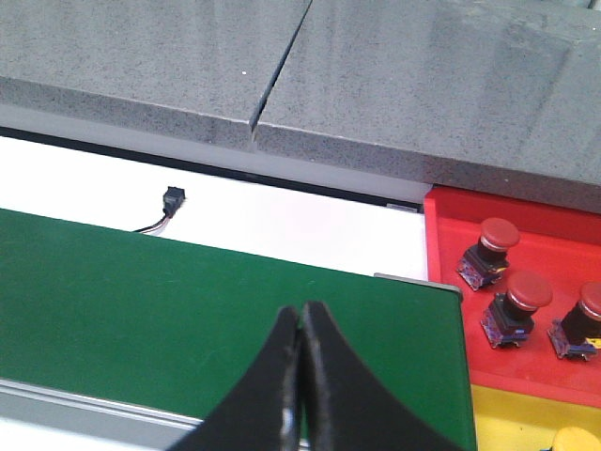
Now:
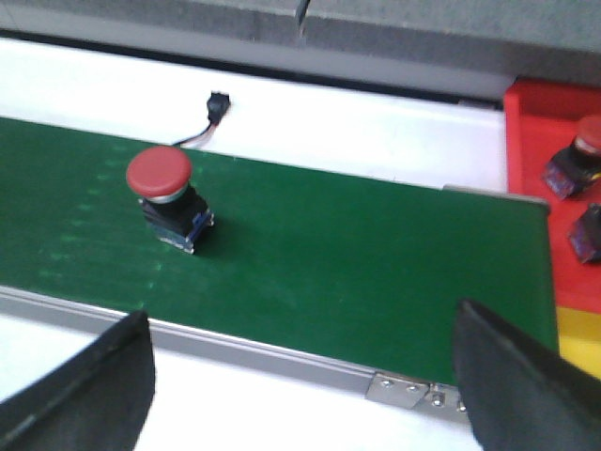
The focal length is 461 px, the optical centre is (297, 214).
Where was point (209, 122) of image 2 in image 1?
[164, 214]
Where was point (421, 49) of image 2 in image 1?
[354, 158]
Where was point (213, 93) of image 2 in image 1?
[170, 187]
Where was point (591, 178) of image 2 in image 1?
[496, 271]
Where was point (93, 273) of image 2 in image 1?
[42, 351]
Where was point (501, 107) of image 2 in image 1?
[422, 210]
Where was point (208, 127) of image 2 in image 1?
[162, 218]
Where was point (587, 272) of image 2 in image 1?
[498, 356]
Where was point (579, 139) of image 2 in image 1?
[484, 238]
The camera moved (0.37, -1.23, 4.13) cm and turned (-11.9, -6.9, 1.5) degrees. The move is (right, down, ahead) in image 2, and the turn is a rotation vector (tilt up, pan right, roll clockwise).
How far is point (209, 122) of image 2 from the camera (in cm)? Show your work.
In image 1: (164, 214)
Lens distortion: small
Corrected for the turn = (164, 214) rotated by (11.9, 6.9, -1.5) degrees = (219, 121)
Disparity in x = 219 - 209 = 10 px
Pixels from centre = 219 - 297 = -78 px
Depth = (focal length · move right - pixels from centre · move ahead) / disparity = (461 · 0.37 - (-78) · 4.13) / 10 = (170.57 - (-322.14)) / 10 = 492.71 / 10 = 49.3 cm
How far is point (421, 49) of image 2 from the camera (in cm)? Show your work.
In image 1: (354, 158)
Lens distortion: small
Corrected for the turn = (354, 158) rotated by (11.9, 6.9, -1.5) degrees = (413, 52)
Disparity in x = 413 - 421 = -8 px, too small to triangulate
Estimated depth ≈ 45.1 cm
